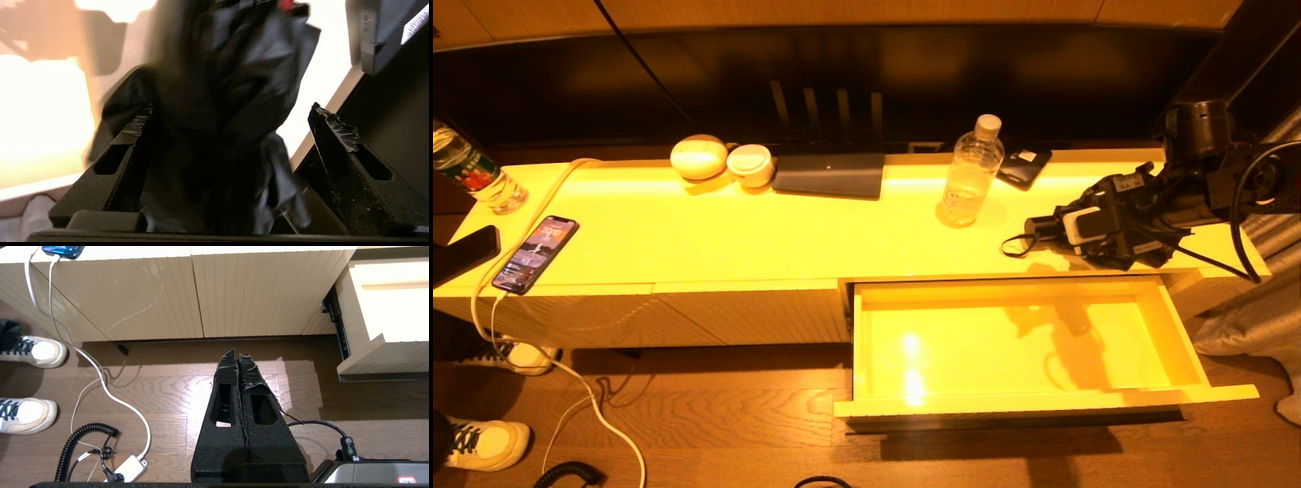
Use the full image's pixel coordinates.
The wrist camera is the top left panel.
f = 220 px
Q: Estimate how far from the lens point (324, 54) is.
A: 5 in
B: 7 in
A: B
